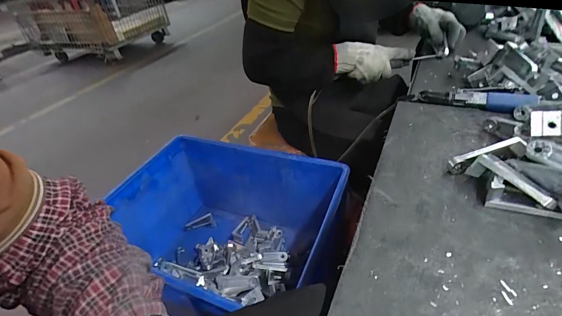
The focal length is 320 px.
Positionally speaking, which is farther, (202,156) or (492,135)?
(202,156)

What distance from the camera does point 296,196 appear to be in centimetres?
90.6

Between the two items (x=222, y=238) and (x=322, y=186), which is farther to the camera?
(x=222, y=238)

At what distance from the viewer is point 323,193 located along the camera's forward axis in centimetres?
83.7

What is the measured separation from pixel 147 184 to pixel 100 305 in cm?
67.1

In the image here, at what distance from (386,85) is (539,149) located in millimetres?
454

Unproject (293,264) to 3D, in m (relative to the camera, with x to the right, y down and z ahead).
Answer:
(0.033, 0.278, 0.836)

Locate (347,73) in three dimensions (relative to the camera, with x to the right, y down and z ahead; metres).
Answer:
(0.152, -0.195, 0.734)

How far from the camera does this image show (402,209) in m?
0.408

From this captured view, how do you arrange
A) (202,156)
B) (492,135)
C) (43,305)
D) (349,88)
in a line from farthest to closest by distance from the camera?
1. (202,156)
2. (349,88)
3. (492,135)
4. (43,305)

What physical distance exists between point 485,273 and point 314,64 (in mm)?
509

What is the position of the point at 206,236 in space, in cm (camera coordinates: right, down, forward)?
(-23.8, 25.2, 102.6)

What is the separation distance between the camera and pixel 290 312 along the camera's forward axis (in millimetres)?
362

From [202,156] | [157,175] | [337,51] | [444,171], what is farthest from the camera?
[202,156]

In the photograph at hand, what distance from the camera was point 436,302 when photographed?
31.2 cm

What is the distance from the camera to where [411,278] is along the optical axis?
33.4 cm

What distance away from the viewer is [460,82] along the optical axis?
2.347 ft

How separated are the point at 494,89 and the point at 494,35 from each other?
0.467 metres

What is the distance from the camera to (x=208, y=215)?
101.4cm

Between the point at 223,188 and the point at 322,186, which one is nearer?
the point at 322,186

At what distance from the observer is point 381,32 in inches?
46.73

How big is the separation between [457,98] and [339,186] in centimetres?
31.9

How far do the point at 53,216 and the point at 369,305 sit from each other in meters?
0.304
